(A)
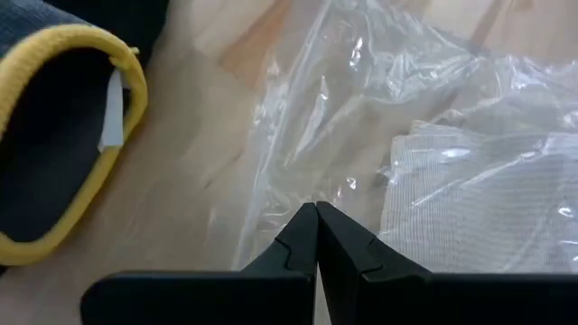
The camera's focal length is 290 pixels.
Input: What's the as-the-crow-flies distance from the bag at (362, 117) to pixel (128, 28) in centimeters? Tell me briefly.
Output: That's roughly 11.7 centimetres.
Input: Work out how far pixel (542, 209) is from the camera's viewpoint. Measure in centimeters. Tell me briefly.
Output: Depth: 15.1 centimetres.
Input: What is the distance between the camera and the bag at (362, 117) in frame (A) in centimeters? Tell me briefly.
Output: Somewhere near 16.0 centimetres.
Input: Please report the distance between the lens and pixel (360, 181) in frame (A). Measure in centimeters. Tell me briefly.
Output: About 15.0 centimetres from the camera.
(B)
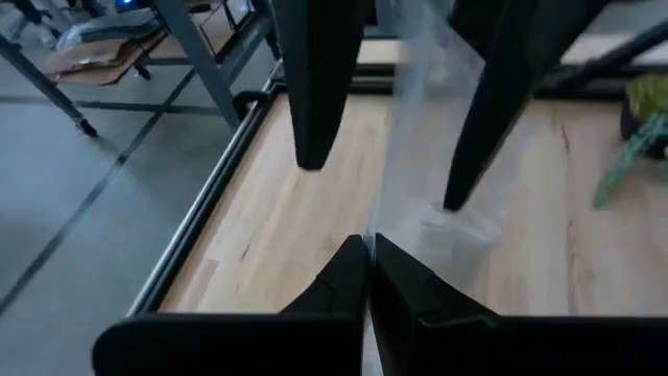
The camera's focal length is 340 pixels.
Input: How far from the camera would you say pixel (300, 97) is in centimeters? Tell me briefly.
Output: 10.1 centimetres.
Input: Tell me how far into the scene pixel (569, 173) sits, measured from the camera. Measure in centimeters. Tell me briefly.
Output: It's about 45.5 centimetres away.
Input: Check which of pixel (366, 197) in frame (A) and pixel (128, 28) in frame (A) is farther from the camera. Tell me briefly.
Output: Pixel (366, 197) in frame (A) sits farther back.
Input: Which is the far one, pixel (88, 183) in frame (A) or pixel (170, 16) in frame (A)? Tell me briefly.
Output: Pixel (170, 16) in frame (A) is the farther one.
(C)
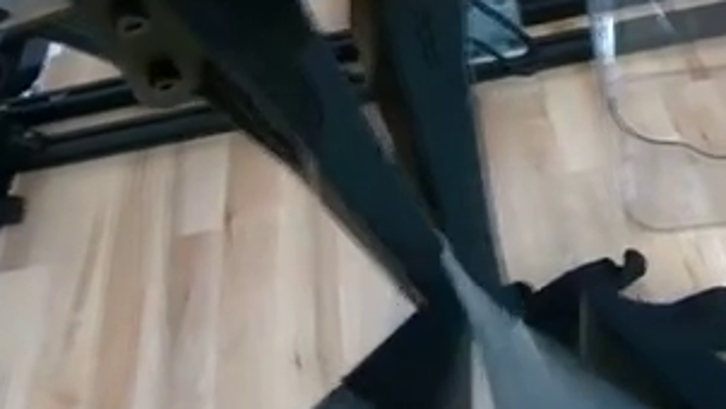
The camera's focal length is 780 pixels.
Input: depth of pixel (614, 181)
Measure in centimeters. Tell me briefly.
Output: Pixel (614, 181) sits about 55.2 centimetres away.
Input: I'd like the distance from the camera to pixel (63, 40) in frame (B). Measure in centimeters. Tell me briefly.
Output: About 199.6 centimetres from the camera.
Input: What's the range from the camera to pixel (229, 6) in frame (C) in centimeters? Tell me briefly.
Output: 11.6 centimetres, roughly.
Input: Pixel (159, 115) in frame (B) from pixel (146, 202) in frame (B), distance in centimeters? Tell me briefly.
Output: They're about 75.0 centimetres apart.
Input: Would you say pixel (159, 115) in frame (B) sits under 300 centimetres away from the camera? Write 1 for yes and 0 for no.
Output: 1
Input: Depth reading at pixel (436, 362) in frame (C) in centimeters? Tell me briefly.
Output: Looks like 8.0 centimetres.
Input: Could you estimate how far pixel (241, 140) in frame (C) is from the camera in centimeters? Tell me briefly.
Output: Roughly 66.1 centimetres.
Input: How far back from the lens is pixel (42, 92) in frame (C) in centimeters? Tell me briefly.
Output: Around 72.6 centimetres.
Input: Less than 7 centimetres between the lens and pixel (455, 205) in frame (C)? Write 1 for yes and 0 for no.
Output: 0
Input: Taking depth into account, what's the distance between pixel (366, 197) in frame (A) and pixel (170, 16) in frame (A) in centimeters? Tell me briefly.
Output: I'd say 13.5 centimetres.
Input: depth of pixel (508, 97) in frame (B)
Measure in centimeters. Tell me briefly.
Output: That's 7.5 centimetres.
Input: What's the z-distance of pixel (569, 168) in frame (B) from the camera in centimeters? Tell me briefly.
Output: It's roughly 45.9 centimetres from the lens.
